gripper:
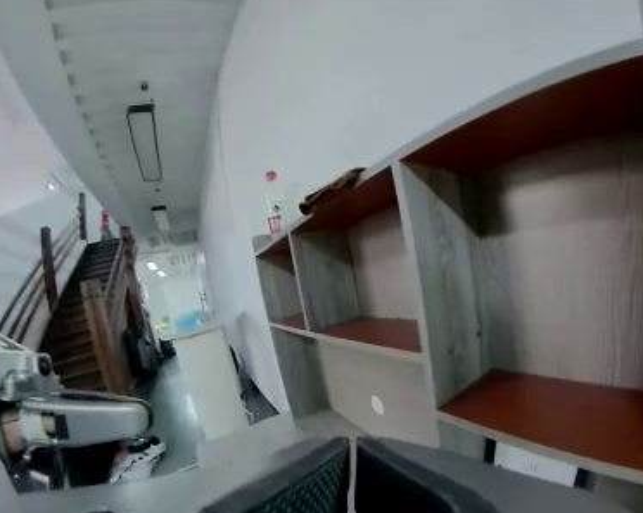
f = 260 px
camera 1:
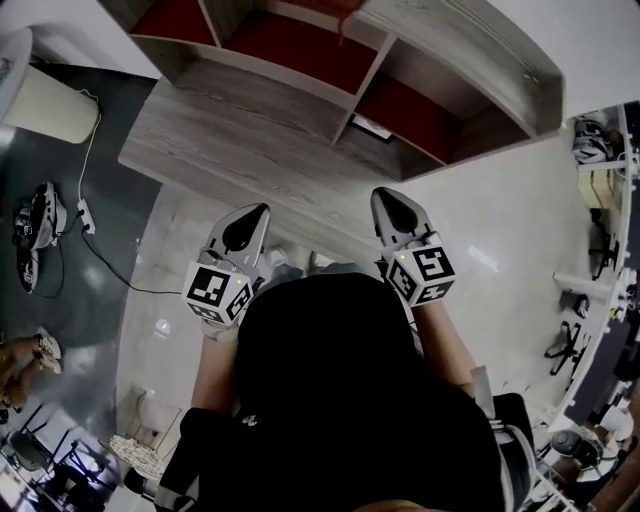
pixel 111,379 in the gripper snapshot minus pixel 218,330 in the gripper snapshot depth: 37 cm
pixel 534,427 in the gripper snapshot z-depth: 16 cm
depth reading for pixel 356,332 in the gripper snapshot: 43 cm
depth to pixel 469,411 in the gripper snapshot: 22 cm
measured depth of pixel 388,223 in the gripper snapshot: 48 cm
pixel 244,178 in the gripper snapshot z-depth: 135 cm
